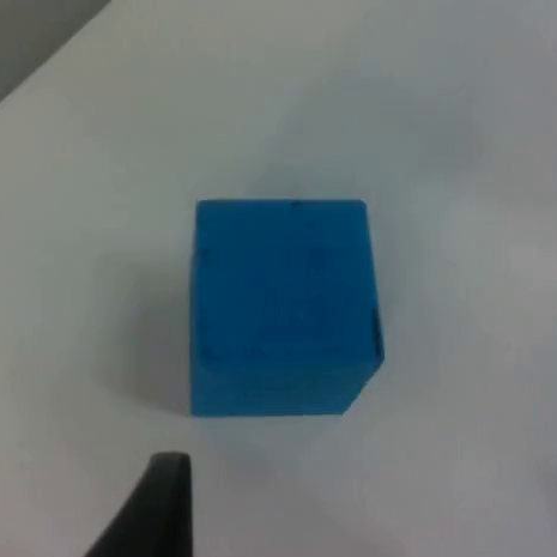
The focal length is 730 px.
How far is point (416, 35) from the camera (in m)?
0.321
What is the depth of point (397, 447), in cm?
23.5
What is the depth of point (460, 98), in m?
0.305
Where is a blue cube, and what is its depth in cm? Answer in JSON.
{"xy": [288, 338], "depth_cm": 19.5}
